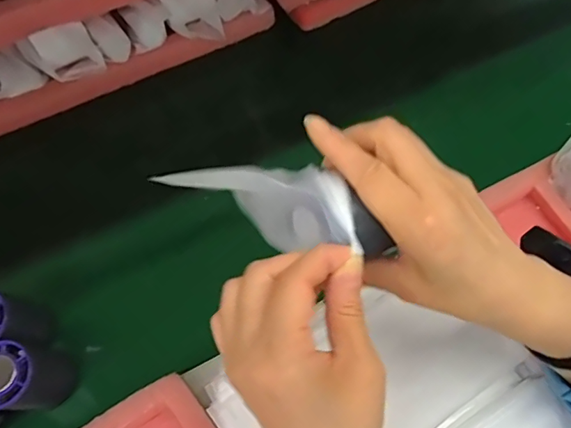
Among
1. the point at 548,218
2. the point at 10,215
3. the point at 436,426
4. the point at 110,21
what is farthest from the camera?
the point at 10,215

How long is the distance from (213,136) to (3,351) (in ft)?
1.524

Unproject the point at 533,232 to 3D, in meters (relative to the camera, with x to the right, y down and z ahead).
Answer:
(0.187, 0.013, 0.348)

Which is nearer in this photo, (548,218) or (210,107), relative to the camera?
(548,218)

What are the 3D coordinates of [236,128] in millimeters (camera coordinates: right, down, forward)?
(-74, -134, 811)

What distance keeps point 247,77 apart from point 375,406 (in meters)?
0.635

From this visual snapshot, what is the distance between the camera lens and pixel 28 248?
0.738 meters

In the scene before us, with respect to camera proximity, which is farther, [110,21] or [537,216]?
[110,21]

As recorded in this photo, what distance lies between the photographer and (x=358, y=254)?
0.241 metres

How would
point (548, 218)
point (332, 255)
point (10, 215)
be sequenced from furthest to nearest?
point (10, 215) → point (548, 218) → point (332, 255)

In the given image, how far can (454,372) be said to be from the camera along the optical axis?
388 mm

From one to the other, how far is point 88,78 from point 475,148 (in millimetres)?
473

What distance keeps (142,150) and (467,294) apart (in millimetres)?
610

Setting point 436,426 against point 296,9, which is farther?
point 296,9

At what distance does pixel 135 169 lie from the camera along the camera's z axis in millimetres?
769

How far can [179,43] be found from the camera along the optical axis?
2.024 feet

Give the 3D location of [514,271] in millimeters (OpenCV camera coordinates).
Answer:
(130, 32, 261)

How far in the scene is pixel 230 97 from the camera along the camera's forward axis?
0.787 metres

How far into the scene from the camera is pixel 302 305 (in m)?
0.220

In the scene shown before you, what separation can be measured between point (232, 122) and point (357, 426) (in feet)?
2.108

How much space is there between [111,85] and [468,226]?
486 millimetres

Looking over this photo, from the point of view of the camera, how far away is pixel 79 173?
0.740 m

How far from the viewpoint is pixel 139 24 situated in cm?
59.2
